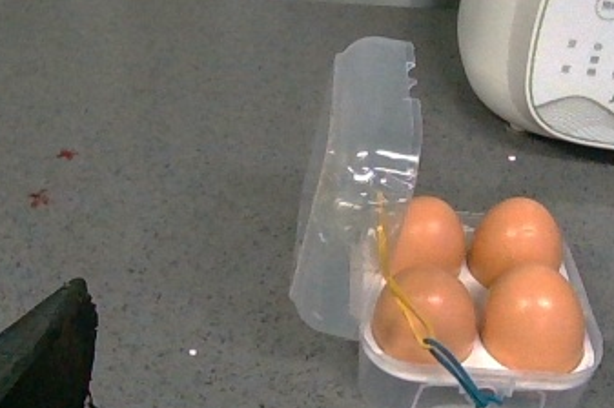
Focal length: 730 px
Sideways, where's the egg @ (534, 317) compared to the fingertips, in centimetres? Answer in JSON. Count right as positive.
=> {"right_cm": 7.3}
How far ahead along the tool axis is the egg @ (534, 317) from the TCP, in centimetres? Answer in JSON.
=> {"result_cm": 13.6}
